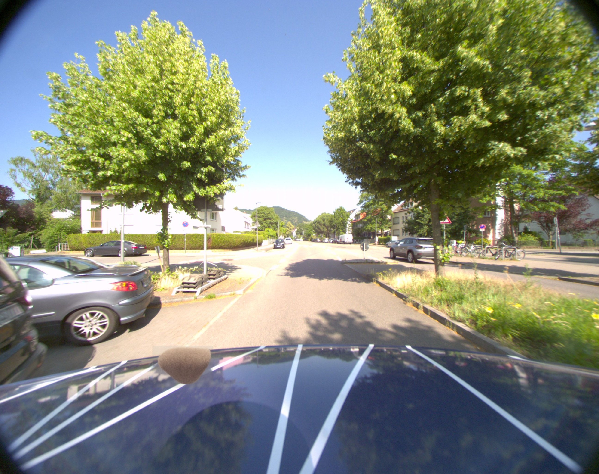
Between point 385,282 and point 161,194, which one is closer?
point 161,194

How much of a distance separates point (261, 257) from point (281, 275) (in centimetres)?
828

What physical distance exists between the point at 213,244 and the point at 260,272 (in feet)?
41.1

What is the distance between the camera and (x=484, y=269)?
1174cm

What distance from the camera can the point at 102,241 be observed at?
20.2m

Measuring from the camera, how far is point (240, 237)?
930 inches

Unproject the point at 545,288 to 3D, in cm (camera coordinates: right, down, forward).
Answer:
(846, 171, 725)

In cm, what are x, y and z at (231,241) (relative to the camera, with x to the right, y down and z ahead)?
(-735, 18, 2239)

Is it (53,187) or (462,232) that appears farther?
(53,187)

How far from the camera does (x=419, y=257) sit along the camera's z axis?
37.4 ft

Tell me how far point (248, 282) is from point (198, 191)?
3.73 meters

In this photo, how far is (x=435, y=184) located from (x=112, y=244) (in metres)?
22.9

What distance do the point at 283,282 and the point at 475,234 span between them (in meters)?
31.7

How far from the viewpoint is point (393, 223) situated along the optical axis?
1989 inches

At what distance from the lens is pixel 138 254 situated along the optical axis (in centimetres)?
1766

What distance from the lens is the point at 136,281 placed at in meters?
3.78

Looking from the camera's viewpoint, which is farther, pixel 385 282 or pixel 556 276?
pixel 556 276

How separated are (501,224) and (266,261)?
126ft

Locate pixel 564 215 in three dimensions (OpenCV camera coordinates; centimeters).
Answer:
(3341, -307, 2660)

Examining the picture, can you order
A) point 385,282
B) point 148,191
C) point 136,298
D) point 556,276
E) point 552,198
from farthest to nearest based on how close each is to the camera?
point 552,198
point 556,276
point 385,282
point 148,191
point 136,298

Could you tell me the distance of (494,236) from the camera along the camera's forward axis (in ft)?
108

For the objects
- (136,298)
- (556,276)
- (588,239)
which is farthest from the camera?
(588,239)

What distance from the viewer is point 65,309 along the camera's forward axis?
2.95 metres
